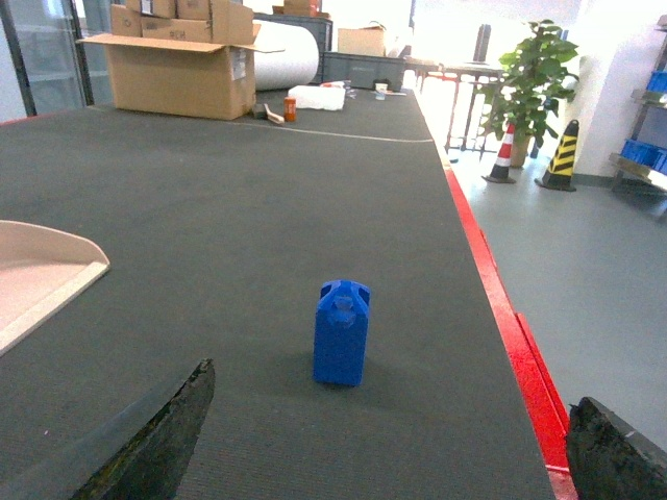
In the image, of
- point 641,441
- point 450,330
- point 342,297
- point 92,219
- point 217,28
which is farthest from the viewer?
point 217,28

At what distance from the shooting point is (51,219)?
2.150ft

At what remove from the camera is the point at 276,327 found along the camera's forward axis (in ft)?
1.484

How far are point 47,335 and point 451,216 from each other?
2.209 ft

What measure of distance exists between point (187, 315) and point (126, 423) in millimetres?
410

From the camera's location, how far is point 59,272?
0.499m

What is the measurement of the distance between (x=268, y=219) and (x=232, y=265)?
182mm

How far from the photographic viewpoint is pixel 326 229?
0.716m

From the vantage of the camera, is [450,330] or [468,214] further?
[468,214]

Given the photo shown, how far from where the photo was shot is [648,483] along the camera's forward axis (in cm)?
7.0

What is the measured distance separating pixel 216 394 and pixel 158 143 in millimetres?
866

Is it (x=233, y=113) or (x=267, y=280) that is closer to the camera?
(x=267, y=280)

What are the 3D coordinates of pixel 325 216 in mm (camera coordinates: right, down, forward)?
(-29, -76, 770)

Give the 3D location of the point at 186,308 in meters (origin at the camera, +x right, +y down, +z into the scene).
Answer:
(-0.176, 0.058, 0.471)

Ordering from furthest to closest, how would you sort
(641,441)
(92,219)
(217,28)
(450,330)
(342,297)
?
(217,28) → (92,219) → (450,330) → (342,297) → (641,441)

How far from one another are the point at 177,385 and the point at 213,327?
375 mm

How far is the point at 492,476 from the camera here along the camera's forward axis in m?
0.305

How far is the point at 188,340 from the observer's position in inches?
16.59

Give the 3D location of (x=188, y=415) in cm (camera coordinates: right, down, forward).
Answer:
(-3.2, 3.3, 8.6)

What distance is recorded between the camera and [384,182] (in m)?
0.963

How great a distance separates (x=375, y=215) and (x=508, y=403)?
48.4 cm

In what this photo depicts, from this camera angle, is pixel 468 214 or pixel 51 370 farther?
pixel 468 214

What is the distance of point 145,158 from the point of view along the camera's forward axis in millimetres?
936
